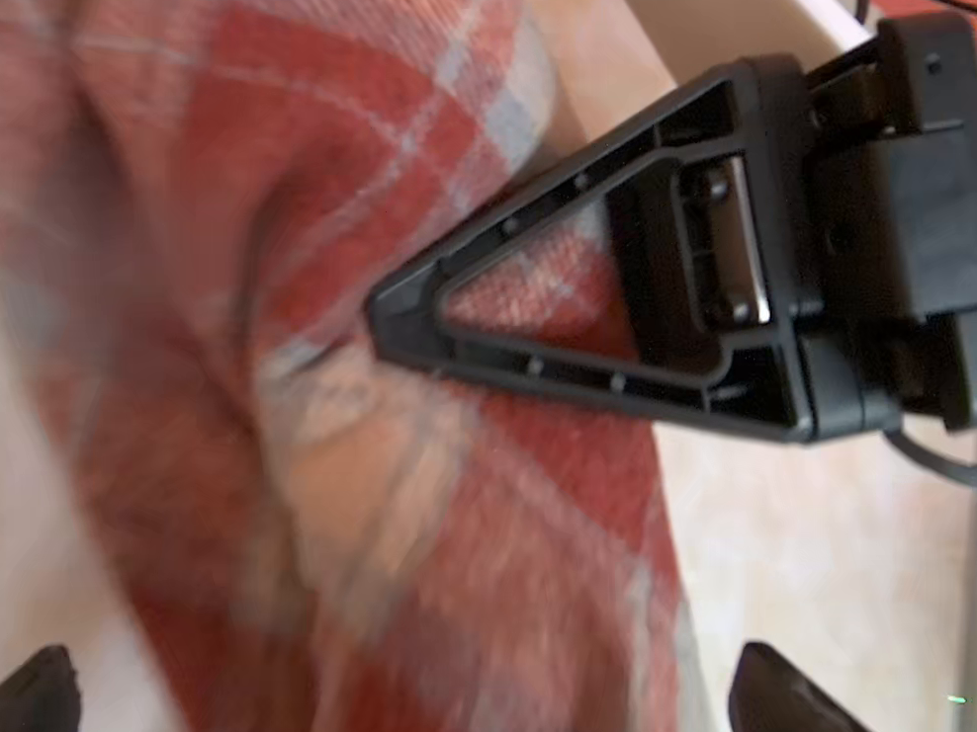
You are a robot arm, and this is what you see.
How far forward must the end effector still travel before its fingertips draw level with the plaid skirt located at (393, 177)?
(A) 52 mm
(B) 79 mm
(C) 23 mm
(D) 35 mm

A

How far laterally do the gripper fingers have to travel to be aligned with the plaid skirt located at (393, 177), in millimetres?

left: 3 mm

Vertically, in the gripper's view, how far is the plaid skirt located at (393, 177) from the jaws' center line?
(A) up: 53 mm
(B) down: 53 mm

A

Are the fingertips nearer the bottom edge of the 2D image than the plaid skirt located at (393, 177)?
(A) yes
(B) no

A

